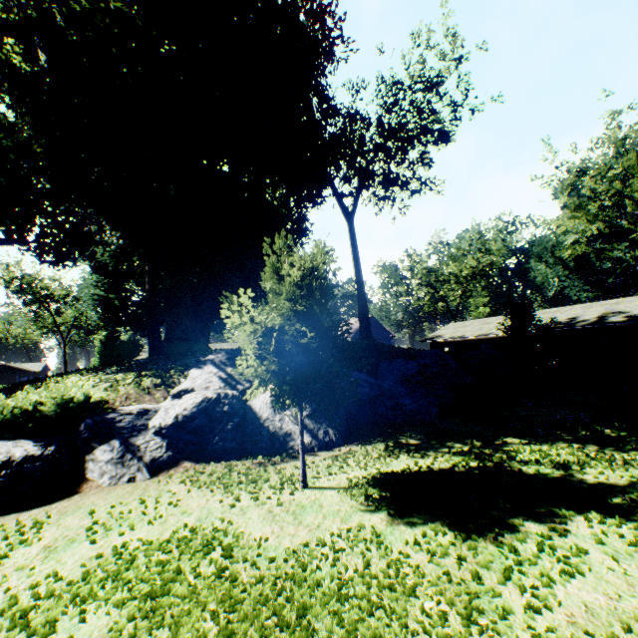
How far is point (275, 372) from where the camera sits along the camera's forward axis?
19.2 ft

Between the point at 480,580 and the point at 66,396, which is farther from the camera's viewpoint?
the point at 66,396

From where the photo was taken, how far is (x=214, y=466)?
7.98m

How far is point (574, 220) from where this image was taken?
37688 mm

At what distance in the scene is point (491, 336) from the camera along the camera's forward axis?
109ft

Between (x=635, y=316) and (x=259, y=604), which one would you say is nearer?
(x=259, y=604)

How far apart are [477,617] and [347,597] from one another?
1.23m

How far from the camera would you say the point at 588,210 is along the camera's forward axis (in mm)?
39000

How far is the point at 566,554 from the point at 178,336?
78.9ft

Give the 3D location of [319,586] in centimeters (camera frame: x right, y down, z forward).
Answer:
(1, 297, 354)

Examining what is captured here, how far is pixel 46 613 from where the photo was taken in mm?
3375

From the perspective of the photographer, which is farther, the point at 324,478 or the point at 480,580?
the point at 324,478

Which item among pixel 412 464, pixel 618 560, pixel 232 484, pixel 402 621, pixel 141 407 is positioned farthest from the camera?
pixel 141 407

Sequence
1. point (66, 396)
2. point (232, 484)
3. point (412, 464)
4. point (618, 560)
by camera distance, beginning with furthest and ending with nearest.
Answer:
point (66, 396) → point (412, 464) → point (232, 484) → point (618, 560)

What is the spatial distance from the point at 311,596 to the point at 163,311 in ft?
115

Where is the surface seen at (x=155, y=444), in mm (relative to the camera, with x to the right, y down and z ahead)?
(-4197, 3202, 8164)

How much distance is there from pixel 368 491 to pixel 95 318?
35616mm

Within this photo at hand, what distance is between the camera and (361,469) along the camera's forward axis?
7.09 metres

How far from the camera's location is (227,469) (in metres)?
7.66

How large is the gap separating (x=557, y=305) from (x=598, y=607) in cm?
9339

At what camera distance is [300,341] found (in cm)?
608

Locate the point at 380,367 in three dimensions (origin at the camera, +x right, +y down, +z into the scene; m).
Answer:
(2.73, 2.15, 14.21)

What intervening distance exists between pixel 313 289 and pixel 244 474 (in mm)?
4473
